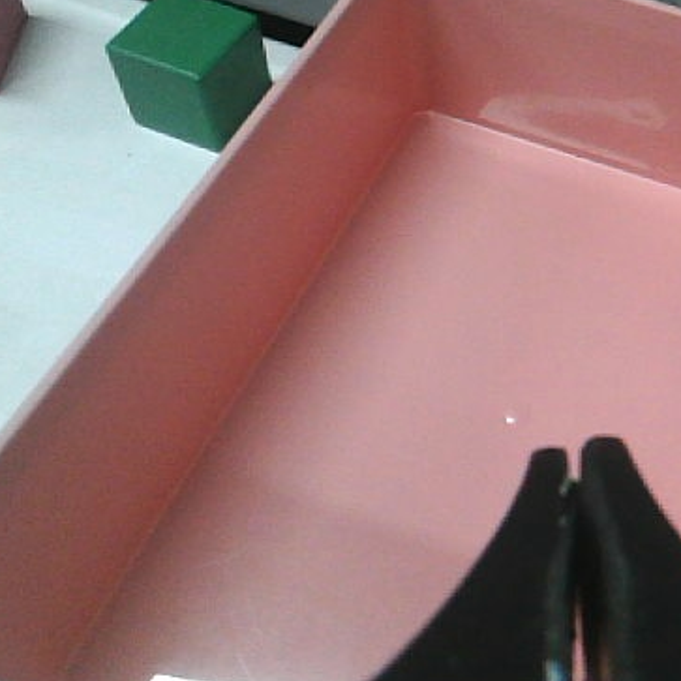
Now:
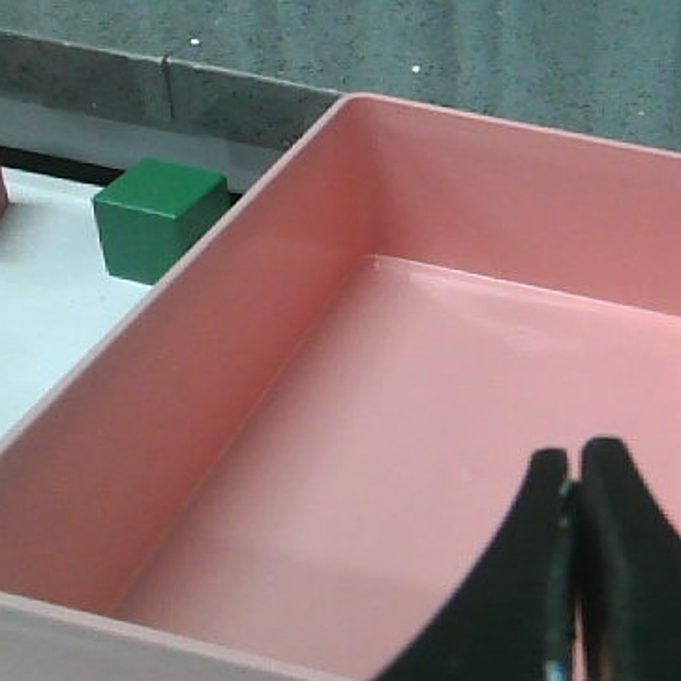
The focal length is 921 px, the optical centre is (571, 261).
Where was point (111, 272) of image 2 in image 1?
[138, 121]
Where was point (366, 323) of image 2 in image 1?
[415, 208]
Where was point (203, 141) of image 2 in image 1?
out of view
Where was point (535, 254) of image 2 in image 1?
[611, 135]
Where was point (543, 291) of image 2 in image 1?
[617, 174]
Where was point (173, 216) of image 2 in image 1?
[197, 76]
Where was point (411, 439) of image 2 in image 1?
[456, 366]
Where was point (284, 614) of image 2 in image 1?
[311, 575]
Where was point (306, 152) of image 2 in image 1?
[342, 26]
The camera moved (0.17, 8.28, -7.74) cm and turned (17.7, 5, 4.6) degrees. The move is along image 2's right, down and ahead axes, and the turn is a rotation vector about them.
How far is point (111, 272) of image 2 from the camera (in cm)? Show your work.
Match in image 1: (138, 121)
Lens distortion: small
With the camera's turn undone = (138, 121) rotated by (-17.7, -5, -4.6) degrees = (33, 449)
Shift in y = 449 - 272 = 177 px
Pixels from centre = 449 - 261 = 188 px
Depth = (focal length * move down - pixels from centre * move ahead) / shift = (921 * 8.28 - 188 * (-7.74)) / 177 = (7625.88 - (-1455.12)) / 177 = 9081 / 177 = 51.3 cm
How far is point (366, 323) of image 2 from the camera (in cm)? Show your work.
Match in image 1: (415, 208)
Lens distortion: small
With the camera's turn undone = (415, 208) rotated by (-17.7, -5, -4.6) degrees = (332, 516)
Shift in y = 516 - 323 = 193 px
Pixels from centre = 516 - 261 = 255 px
Depth = (focal length * move down - pixels from centre * move ahead) / shift = (921 * 8.28 - 255 * (-7.74)) / 193 = (7625.88 - (-1973.7)) / 193 = 9599.58 / 193 = 49.7 cm
